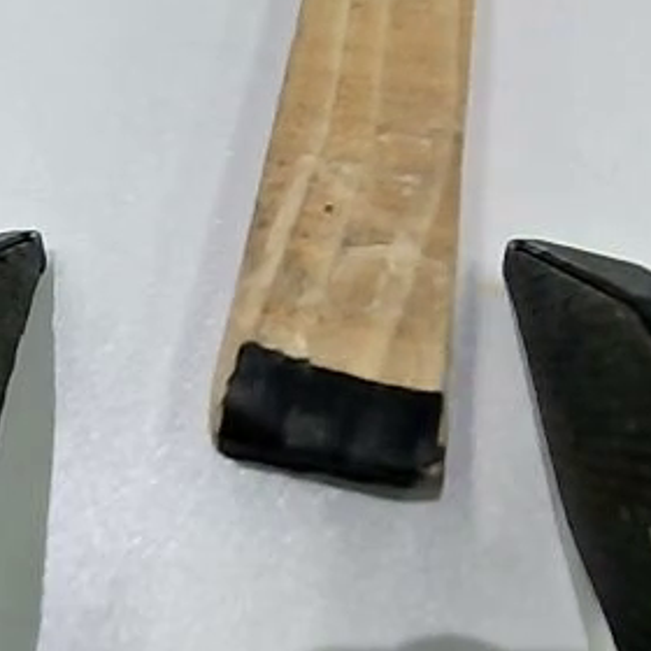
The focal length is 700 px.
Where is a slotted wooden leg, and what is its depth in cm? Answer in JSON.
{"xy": [333, 359], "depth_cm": 8.3}
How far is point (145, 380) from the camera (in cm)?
9.3
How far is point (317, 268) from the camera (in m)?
0.088
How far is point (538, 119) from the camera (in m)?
0.110
